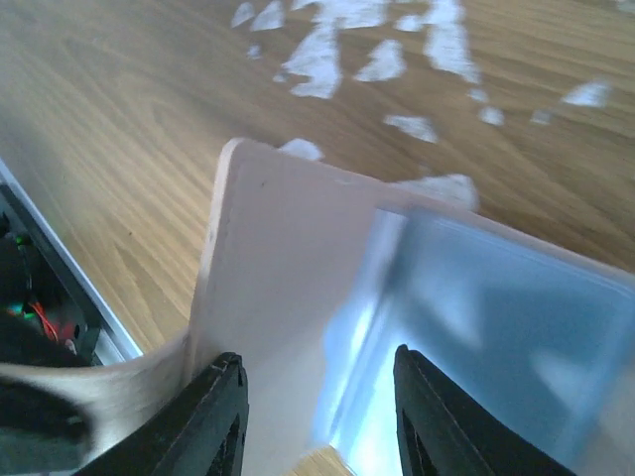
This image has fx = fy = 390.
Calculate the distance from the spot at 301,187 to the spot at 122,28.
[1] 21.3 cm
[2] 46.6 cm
1
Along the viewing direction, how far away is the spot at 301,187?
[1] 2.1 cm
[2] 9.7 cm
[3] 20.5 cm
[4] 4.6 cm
2
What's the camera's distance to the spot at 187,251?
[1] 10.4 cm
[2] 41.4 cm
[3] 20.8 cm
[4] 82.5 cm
3
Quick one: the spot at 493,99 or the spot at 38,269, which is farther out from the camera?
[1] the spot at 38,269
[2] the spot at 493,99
1
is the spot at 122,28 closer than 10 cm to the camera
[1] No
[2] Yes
1
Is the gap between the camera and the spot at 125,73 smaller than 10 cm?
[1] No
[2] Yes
1
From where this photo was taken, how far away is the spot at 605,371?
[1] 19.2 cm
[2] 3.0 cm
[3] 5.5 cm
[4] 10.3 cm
4
